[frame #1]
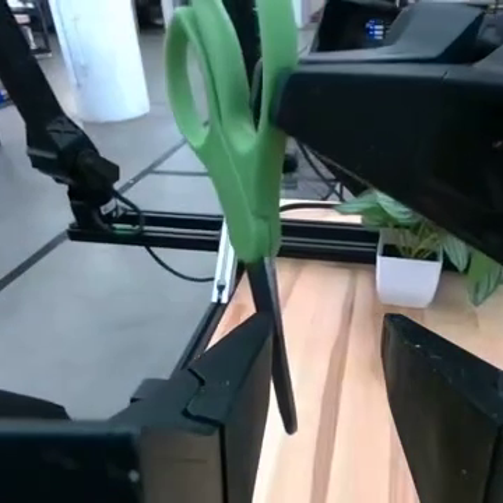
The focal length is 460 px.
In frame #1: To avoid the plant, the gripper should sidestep left.
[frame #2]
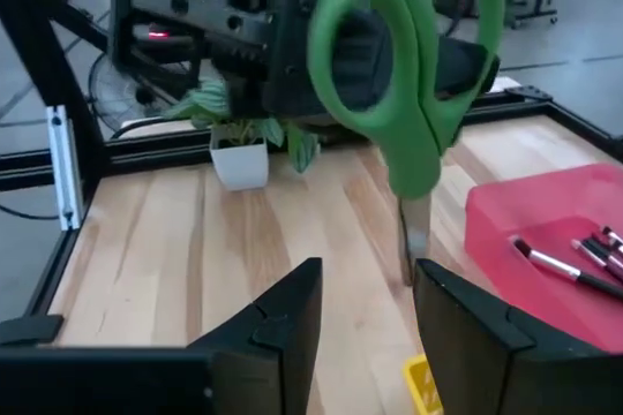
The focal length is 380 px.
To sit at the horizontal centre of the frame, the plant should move right.
